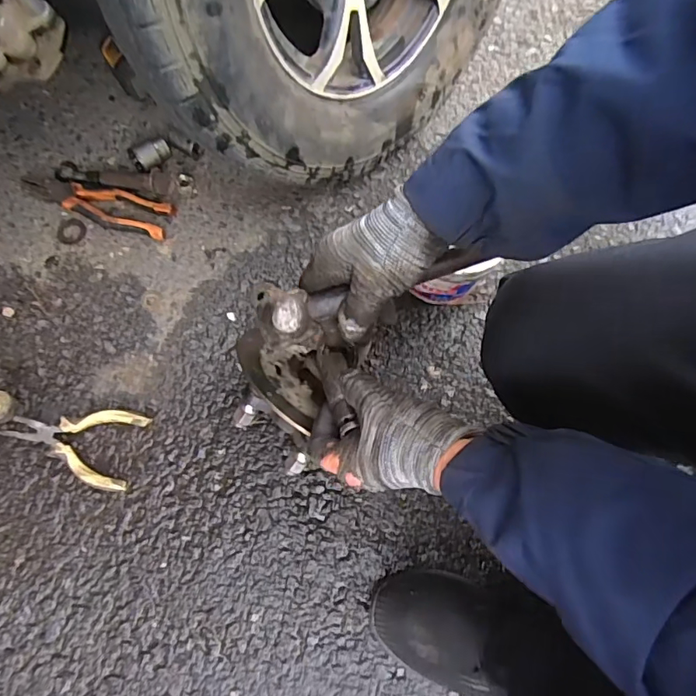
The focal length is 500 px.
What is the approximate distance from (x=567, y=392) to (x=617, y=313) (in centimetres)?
6.4

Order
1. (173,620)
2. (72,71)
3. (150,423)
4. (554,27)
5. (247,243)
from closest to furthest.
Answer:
(173,620) → (150,423) → (247,243) → (72,71) → (554,27)

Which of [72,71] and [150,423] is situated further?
[72,71]

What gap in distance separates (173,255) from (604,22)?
51.0 centimetres

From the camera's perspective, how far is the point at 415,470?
13.60 inches

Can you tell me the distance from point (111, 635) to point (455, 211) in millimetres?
529

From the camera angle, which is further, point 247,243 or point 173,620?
point 247,243

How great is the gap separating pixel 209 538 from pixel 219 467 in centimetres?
7.4

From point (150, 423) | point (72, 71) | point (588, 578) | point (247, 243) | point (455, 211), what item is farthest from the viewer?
point (72, 71)

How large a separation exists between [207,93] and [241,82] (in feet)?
0.10

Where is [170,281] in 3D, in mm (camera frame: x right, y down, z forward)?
(-219, -82, 616)

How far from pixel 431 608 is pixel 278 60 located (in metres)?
0.53

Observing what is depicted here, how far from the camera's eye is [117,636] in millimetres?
511

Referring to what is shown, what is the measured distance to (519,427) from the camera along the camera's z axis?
0.33 meters

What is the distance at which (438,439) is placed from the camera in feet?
1.11

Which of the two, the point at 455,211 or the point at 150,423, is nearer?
the point at 455,211

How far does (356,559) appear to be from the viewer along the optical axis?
0.53m

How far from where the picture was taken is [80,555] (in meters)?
0.53

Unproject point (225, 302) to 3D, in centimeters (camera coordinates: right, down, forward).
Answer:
(-15.1, -5.6, 61.2)

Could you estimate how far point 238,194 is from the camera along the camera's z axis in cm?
65.1

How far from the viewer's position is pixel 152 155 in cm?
63.4

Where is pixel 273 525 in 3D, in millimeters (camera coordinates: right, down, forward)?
(-81, 193, 540)

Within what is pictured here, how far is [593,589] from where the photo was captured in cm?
23.6
